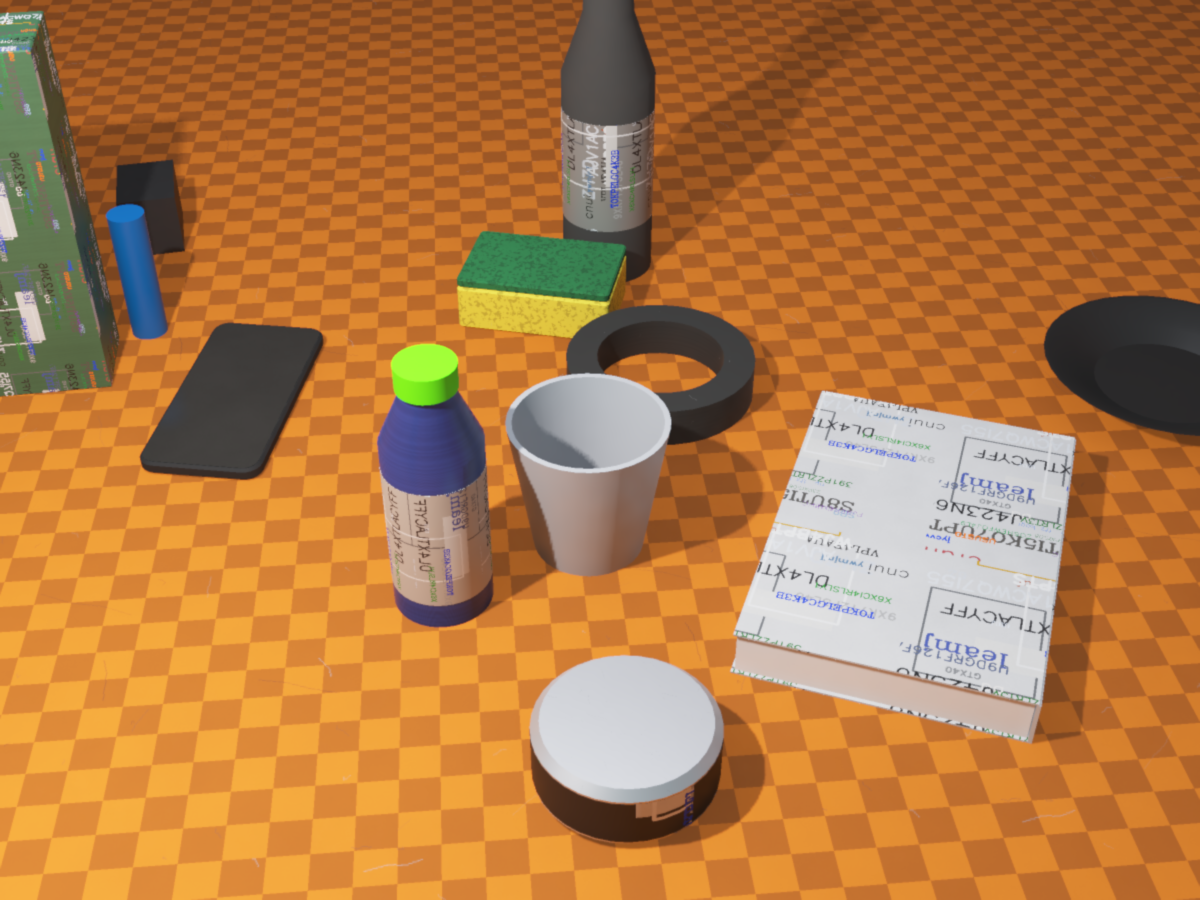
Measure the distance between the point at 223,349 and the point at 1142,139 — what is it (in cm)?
72.7

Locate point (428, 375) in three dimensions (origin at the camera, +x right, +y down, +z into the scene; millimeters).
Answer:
(-77, -33, 674)

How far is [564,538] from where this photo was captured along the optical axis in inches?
29.94

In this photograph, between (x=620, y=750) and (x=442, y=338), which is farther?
(x=442, y=338)

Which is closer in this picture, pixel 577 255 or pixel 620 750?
pixel 620 750

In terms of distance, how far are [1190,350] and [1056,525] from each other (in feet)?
0.77

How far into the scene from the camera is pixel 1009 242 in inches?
41.39

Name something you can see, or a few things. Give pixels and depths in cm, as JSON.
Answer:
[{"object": "bottle", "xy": [435, 492], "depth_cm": 69.6}, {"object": "cup", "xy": [588, 436], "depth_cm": 80.1}]

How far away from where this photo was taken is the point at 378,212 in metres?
1.08

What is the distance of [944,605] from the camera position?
72.5 cm

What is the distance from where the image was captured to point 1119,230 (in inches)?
41.93

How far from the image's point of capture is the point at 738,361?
0.89m

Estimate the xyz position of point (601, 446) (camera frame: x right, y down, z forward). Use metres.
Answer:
(0.001, -0.002, 0.803)

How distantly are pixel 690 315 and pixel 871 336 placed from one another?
120 millimetres

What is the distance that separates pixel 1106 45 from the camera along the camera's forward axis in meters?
1.32

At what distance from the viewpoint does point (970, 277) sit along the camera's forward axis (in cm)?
101.4

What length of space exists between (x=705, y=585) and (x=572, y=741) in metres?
0.15
